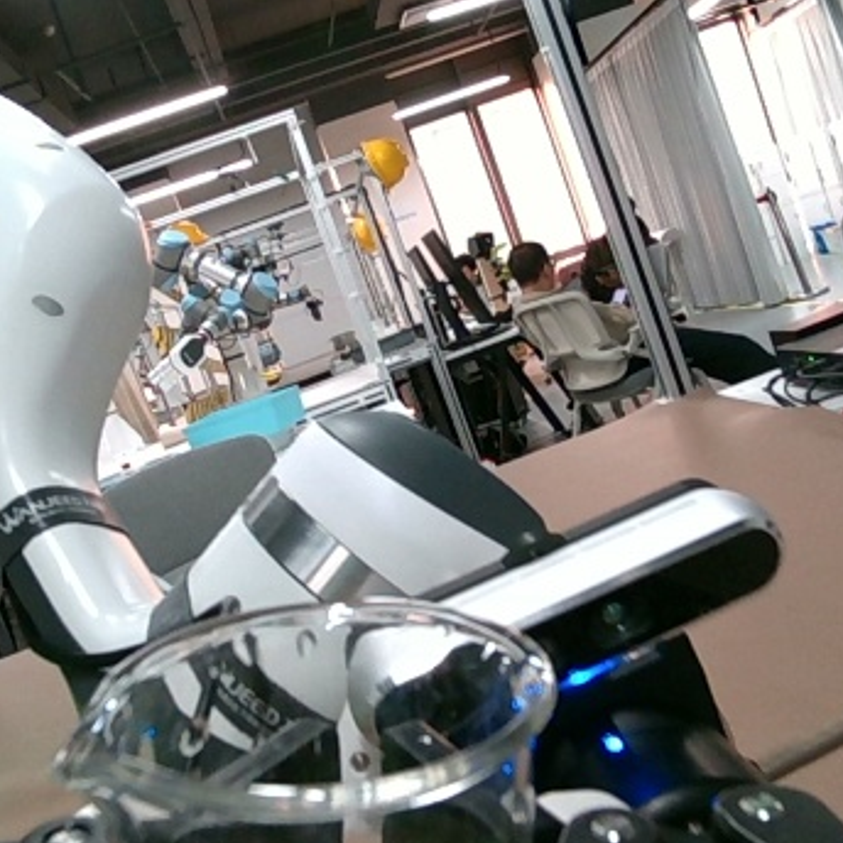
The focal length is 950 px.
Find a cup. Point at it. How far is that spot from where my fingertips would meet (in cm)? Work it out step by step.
Where the fingertips would meet: pixel (366, 738), depth ≈ 16.4 cm
Cup: pixel (307, 831), depth ≈ 9.6 cm
Ahead = object depth - fingertip depth = 9.6 - 16.4 = -6.8 cm
Right of the fingertips ≈ -0.2 cm
Down from the fingertips ≈ -1.5 cm
Distance = sqrt(ahead^2 + right^2 + down^2) = sqrt((-6.8)^2 + (-0.2)^2 + (-1.5)^2) = 7.0 cm
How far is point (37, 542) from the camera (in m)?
0.317
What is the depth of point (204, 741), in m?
0.125
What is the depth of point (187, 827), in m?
0.097
